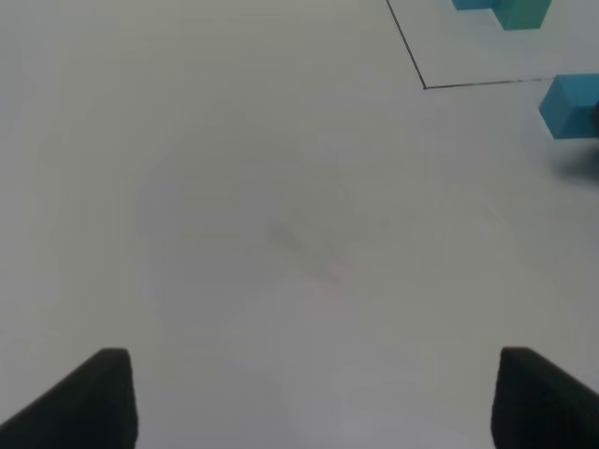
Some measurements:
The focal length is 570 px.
Distance of the blue block near (568, 105) from the lens? Tell me briefly.
Answer:
Maybe 488 millimeters.
Estimate the left/right move needed to align the gripper with the blue block near (568, 105). Tell me briefly.
Answer:
223 millimeters right or so.
